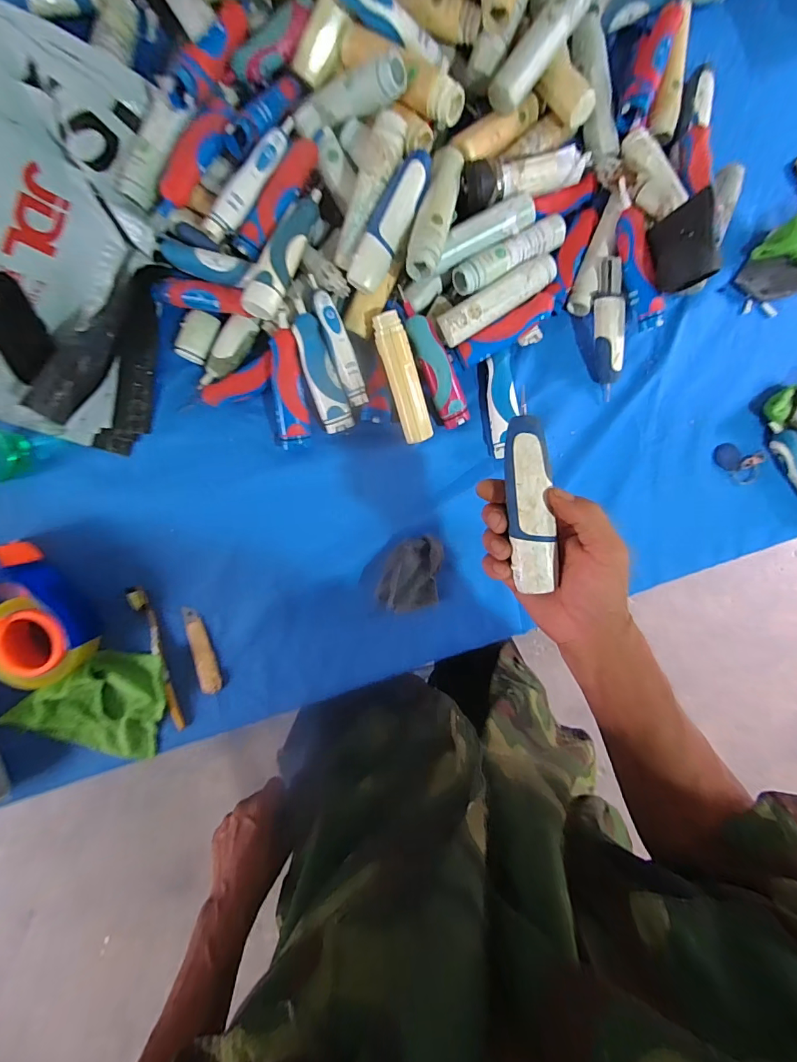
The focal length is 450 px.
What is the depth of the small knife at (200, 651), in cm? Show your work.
Opposite edges: (192, 609), (213, 695)
Actual span across the line of sight: about 10.9 cm
Span in the image = sqrt((213 - 192)^2 + (695 - 609)^2) = 89 px
Distance = focal length * actual span / span in the image = 450 * 10.9 / 89 = 55.1 cm
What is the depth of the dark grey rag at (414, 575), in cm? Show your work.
Opposite edges: (410, 538), (410, 612)
Actual span across the line of sight: about 9.0 cm
Span in the image = 612 - 538 = 74 px
Distance = focal length * actual span / span in the image = 450 * 9.0 / 74 = 54.7 cm
